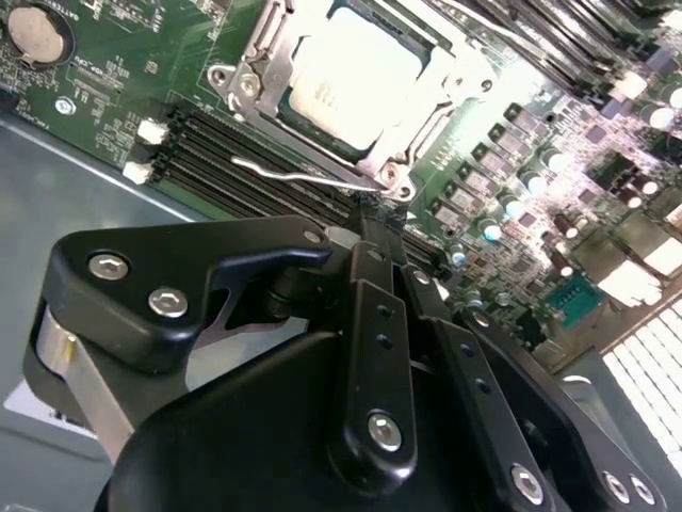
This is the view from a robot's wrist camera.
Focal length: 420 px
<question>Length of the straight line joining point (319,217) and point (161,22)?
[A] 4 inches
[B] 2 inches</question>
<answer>[A] 4 inches</answer>
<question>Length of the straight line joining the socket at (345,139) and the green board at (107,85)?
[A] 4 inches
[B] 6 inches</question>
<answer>[A] 4 inches</answer>
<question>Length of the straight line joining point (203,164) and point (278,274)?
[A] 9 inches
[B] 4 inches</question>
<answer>[B] 4 inches</answer>
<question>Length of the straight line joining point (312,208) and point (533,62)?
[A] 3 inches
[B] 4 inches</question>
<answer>[B] 4 inches</answer>
